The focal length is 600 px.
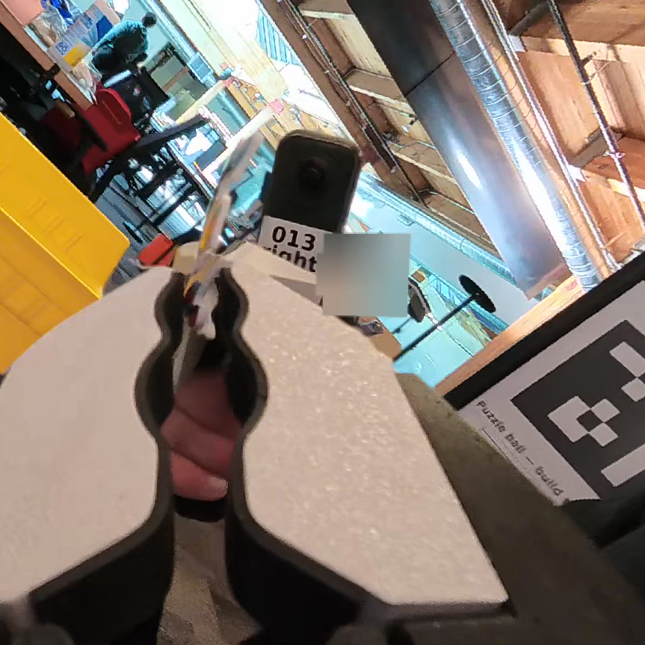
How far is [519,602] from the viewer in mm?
68

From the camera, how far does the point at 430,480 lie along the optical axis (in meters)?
0.081

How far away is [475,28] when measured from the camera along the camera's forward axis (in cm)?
412.1

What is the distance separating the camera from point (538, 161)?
4803 millimetres

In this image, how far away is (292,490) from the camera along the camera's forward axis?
7.6 centimetres

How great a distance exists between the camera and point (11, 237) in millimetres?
346

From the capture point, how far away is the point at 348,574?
67 millimetres

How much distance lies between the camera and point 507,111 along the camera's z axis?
452.6 cm
